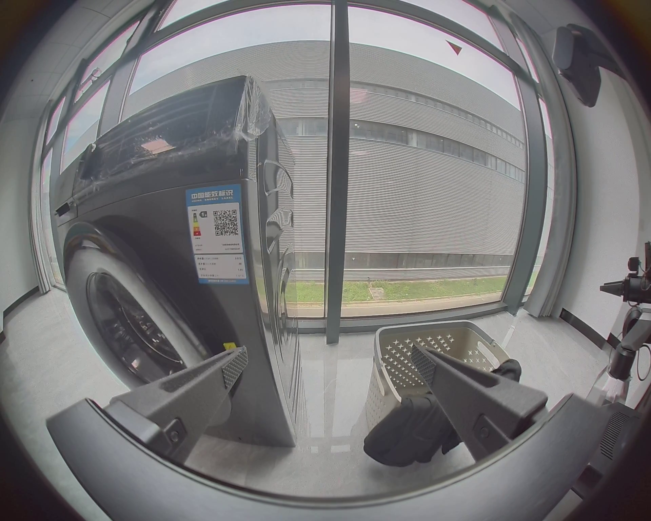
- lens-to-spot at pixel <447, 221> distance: 33.1 inches
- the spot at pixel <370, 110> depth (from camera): 25.4 inches
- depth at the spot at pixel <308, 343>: 33.9 inches
